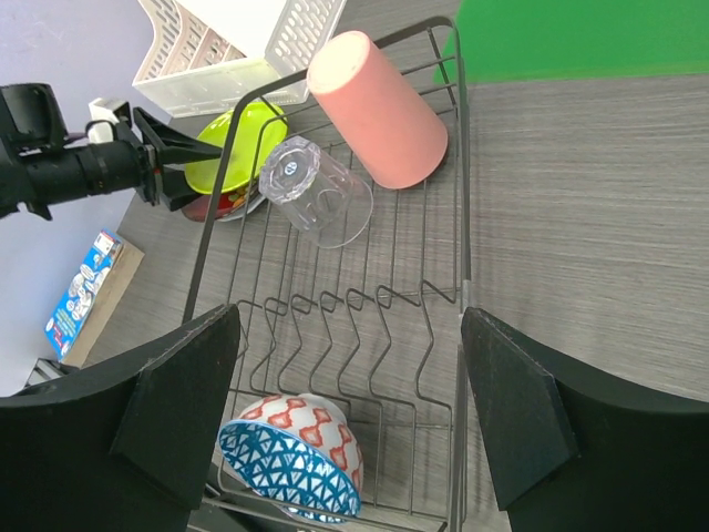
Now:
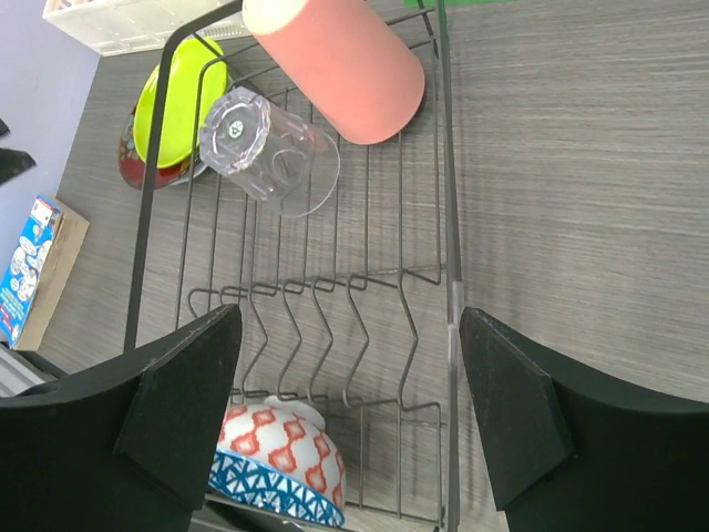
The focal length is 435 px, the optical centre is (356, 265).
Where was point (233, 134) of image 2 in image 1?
[287, 172]
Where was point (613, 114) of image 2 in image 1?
[604, 169]
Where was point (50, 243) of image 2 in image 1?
[108, 269]
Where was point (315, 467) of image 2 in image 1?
[338, 448]
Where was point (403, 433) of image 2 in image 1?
[417, 441]
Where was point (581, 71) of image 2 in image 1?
[578, 135]
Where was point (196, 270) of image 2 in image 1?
[239, 296]
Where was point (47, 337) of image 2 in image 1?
[92, 354]
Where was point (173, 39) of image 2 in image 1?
[244, 99]
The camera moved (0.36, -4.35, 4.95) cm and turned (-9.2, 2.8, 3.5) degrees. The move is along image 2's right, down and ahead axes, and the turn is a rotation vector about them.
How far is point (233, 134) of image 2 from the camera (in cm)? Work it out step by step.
Same point in image 1: (287, 172)
Lens distortion: small
With the camera's turn undone = (287, 172) rotated by (9.2, -2.8, -3.5) degrees = (253, 100)
Shift in y = 100 - 134 = -34 px
Pixels from centre = 100 - 265 = -165 px
Depth = (focal length * move down - pixels from centre * move ahead) / shift = (435 * (-4.35) - (-165) * 4.95) / (-34) = (-1892.25 - (-816.75)) / (-34) = -1075.5 / (-34) = 31.6 cm
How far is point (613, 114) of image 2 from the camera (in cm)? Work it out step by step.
Same point in image 1: (604, 169)
Lens distortion: small
With the camera's turn undone = (604, 169) rotated by (9.2, -2.8, -3.5) degrees = (580, 81)
Shift in x = 580 - 613 = -33 px
Pixels from centre = 580 - 356 = 224 px
Depth = (focal length * move right - pixels from centre * move ahead) / shift = (435 * 0.36 - 224 * 4.95) / (-33) = (156.6 - 1108.8) / (-33) = -952.2 / (-33) = 28.9 cm
